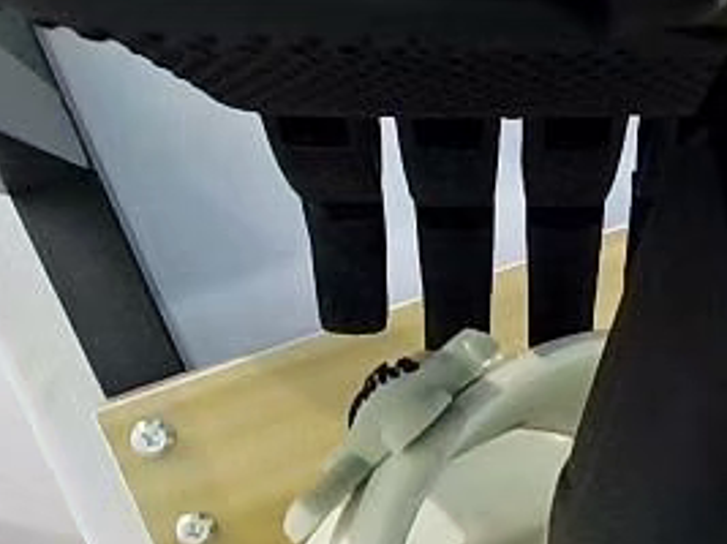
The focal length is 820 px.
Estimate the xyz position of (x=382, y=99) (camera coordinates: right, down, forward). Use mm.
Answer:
(2, -17, 85)

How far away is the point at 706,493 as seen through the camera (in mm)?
66

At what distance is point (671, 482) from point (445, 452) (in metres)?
0.06

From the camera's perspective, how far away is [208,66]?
8.2 cm

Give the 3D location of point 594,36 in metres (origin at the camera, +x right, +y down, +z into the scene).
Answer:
(0.018, -0.019, 0.063)

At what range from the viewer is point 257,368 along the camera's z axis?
0.986 ft

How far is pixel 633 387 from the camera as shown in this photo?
0.07 meters

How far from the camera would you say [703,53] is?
6.3 centimetres

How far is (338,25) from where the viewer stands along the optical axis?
65mm

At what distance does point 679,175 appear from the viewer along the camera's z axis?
65mm

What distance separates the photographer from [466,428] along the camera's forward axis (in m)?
0.12

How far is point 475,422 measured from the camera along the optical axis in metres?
0.12

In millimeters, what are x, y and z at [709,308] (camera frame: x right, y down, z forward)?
(28, 3, 63)
